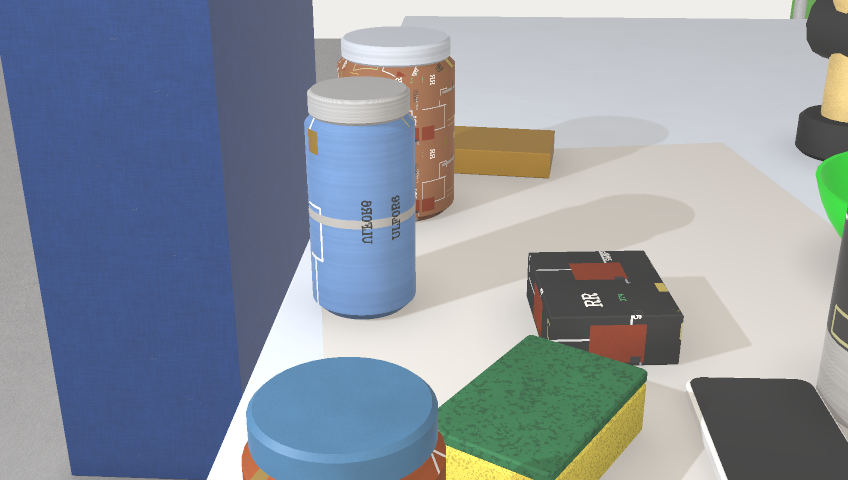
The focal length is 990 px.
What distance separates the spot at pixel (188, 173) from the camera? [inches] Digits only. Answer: 57.3
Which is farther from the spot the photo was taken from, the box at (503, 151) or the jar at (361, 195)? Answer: box
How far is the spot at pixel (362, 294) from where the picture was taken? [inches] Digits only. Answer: 23.5
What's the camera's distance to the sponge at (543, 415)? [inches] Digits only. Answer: 17.6
